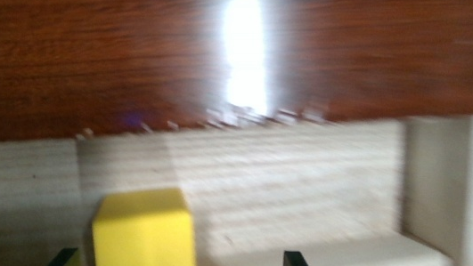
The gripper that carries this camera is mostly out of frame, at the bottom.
the yellow block left-right relation to gripper: left
the yellow block vertical displacement from end effector boresight, wrist camera (millimeters; count up as positive): 8
end effector to the yellow block axial (millimeters): 13
